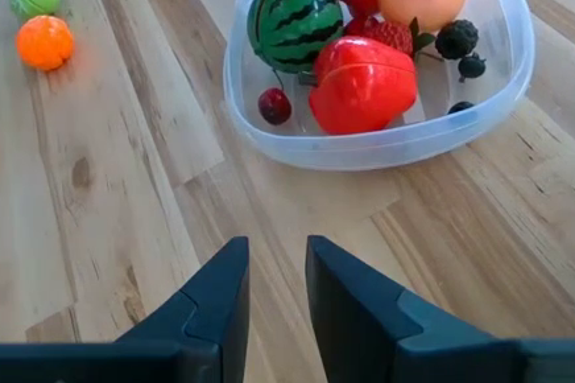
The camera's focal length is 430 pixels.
Would the orange ball seen at column 44, row 36 make it through a 100 millimetres-wide passage? (yes/no) Answer: yes
What's the depth to the dark-striped green watermelon? Say it as you would aloud. Answer: two hundred seventy-six millimetres
